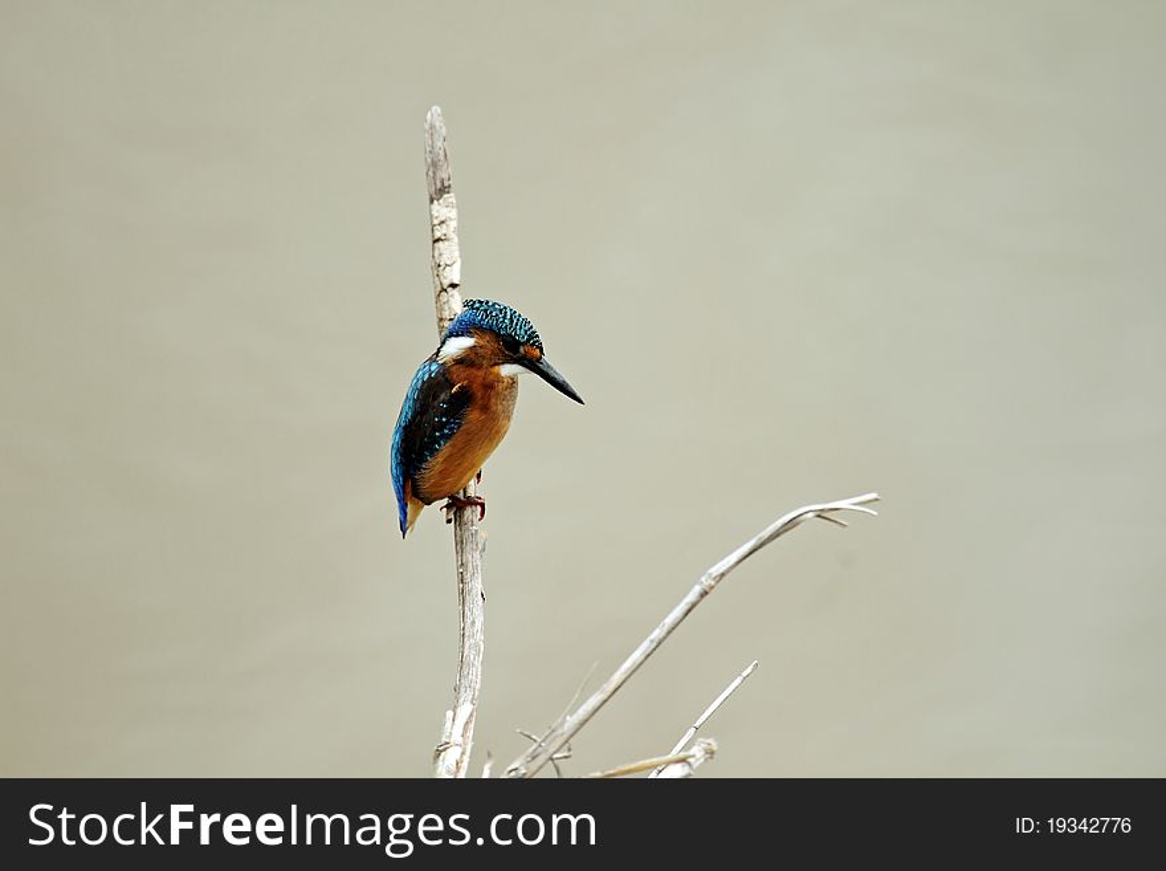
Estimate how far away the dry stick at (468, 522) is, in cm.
782.3
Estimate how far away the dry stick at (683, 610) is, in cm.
773.4
